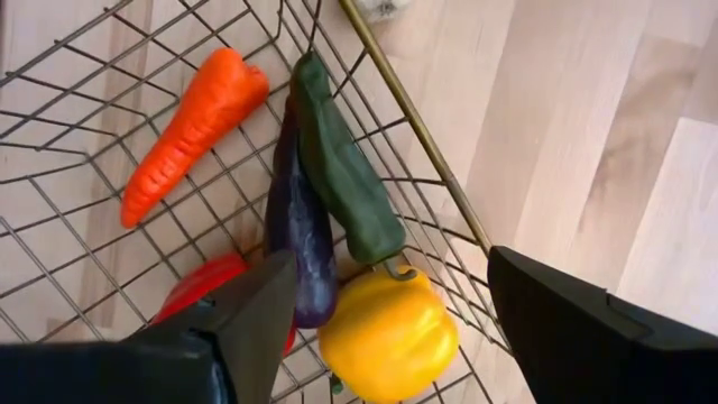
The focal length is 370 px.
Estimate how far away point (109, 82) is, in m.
0.247
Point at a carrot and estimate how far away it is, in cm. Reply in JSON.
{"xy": [184, 118], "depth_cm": 22.0}
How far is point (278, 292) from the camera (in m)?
0.084
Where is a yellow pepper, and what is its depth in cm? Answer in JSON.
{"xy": [386, 336], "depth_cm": 20.5}
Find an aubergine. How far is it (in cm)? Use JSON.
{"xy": [300, 242], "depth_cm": 20.4}
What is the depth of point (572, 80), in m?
0.258
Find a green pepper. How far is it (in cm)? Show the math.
Location: (341, 178)
Edges: (297, 84), (385, 259)
Size in the image = sqrt((385 - 297)**2 + (259 - 84)**2) = 196 px
Physical size ~ 11.0 cm
Depth = focal length * physical size / size in the image = 370 * 11.0 / 196 = 20.8 cm
